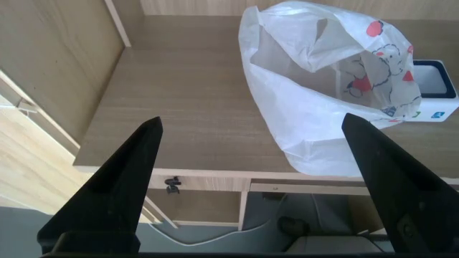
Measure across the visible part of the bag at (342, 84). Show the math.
Real size ≈ 25.3 cm
Edges: (254, 99), (412, 74)
Apparent size = √((412 - 254)² + (99 - 74)²) = 160 px
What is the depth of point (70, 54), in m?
0.428
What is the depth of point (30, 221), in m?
1.112
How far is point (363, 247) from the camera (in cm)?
97.5
